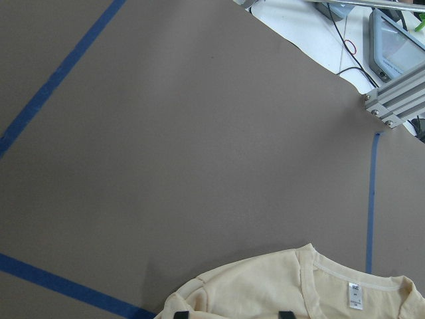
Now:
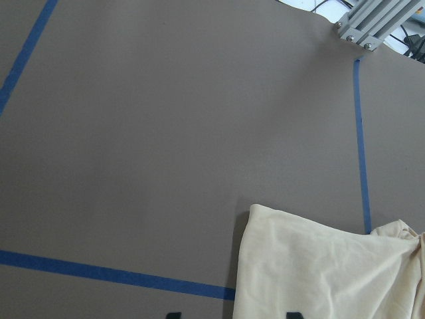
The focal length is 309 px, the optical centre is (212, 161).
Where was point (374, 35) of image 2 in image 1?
[397, 115]
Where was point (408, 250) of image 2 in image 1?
out of view
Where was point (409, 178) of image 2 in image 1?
[409, 259]
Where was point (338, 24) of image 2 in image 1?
[366, 96]
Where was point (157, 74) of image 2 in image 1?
[197, 104]
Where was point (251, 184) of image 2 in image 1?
[266, 235]
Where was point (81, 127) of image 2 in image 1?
[115, 141]
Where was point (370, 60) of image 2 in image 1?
[388, 137]
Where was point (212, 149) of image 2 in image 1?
[236, 191]
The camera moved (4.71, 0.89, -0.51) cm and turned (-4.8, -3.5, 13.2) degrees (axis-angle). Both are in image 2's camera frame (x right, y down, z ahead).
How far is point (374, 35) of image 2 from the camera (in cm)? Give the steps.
In image 1: (397, 115)
Lens distortion: small
Without the rotation = (397, 115) rotated by (4.8, 3.5, -13.2) degrees = (408, 40)
Parallax in x = 408 - 374 = 34 px
Pixels from centre = 408 - 212 = 196 px
Depth = (focal length * move right - pixels from centre * move ahead) / parallax = (309 * 4.71 - 196 * (-0.51)) / 34 = (1455.39 - (-99.96)) / 34 = 1555.35 / 34 = 45.7 cm
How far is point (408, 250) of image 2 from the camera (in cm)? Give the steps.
In image 1: out of view, so can't triangulate
Depth ≈ 35.0 cm
